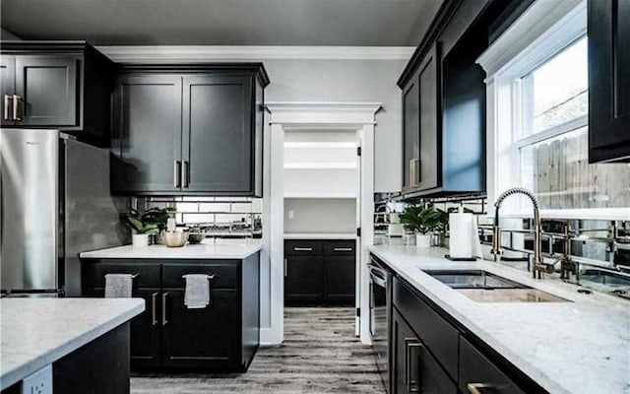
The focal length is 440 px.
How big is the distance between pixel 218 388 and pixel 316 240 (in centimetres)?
263

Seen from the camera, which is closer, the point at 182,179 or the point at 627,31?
the point at 627,31

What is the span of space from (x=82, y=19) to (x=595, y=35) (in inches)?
138

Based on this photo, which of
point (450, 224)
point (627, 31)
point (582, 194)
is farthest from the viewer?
point (450, 224)

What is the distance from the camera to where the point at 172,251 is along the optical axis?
326 centimetres

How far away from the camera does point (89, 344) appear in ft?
3.69

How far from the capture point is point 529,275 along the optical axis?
75.5 inches

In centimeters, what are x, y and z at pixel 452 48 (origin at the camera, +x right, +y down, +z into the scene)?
(77, -83, 246)

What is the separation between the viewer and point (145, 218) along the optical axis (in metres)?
3.72

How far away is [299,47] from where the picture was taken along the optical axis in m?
3.89

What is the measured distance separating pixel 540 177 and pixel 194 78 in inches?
102

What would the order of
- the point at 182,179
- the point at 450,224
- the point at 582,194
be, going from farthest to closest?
the point at 182,179, the point at 450,224, the point at 582,194

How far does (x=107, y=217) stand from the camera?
3439 millimetres

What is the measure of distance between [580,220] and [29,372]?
180 centimetres

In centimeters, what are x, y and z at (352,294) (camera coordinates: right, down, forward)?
(46, 118, 532)

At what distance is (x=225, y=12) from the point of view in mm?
3215

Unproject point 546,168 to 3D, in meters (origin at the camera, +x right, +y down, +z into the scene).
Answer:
(1.15, -0.14, 2.18)

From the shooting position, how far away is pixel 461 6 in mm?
2246

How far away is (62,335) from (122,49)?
350cm

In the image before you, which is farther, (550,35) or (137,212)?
(137,212)

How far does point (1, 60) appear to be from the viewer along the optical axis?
3139mm

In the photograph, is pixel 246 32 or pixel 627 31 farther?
pixel 246 32

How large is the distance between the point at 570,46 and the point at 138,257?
286cm
